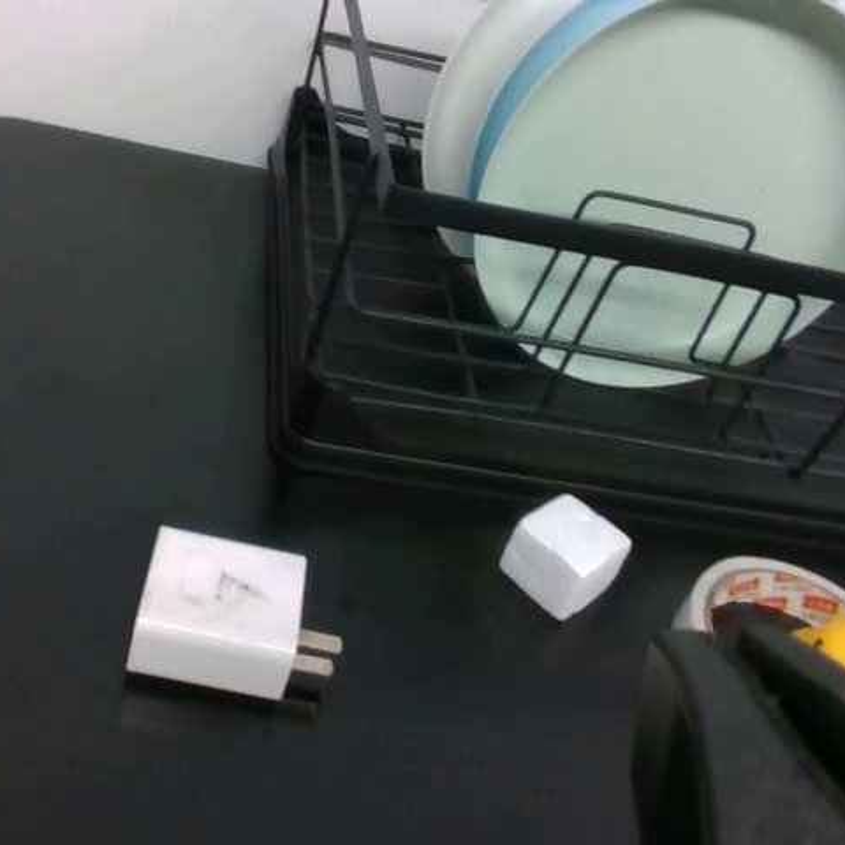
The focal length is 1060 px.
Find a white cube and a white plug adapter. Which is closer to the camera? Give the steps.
White cube: pixel (567, 553), depth ≈ 40.9 cm
White plug adapter: pixel (219, 620), depth ≈ 34.0 cm
Depths: 34.0 < 40.9
Closer to the camera: white plug adapter
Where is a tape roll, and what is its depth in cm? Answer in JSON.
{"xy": [766, 581], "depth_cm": 44.6}
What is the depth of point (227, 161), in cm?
67.9
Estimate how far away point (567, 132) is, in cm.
47.6
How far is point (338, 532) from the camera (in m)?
0.425
